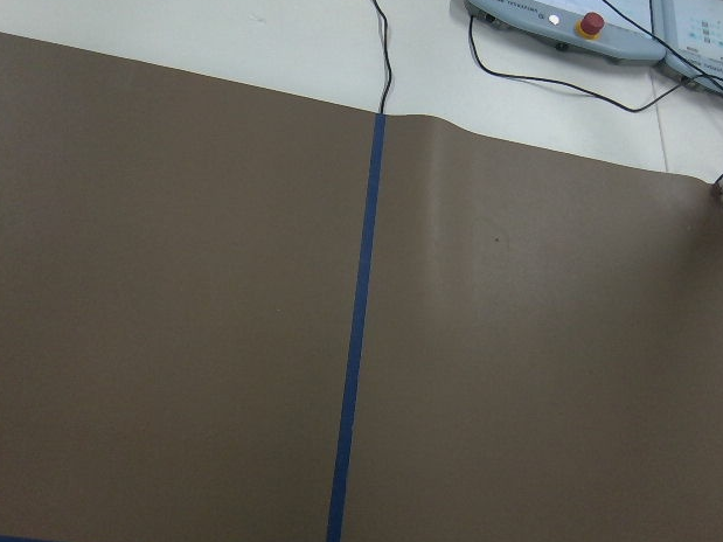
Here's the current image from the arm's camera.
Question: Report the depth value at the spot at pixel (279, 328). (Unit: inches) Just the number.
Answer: 16.8

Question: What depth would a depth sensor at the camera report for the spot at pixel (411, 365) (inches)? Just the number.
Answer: 17.1

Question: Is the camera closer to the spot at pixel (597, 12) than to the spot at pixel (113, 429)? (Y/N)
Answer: N

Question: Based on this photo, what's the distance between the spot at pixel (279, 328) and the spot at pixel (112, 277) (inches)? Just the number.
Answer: 5.3

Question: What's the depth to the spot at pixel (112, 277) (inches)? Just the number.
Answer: 16.4

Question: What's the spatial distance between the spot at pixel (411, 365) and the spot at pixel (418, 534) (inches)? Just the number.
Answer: 4.8

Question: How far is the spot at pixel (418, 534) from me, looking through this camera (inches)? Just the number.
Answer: 15.2

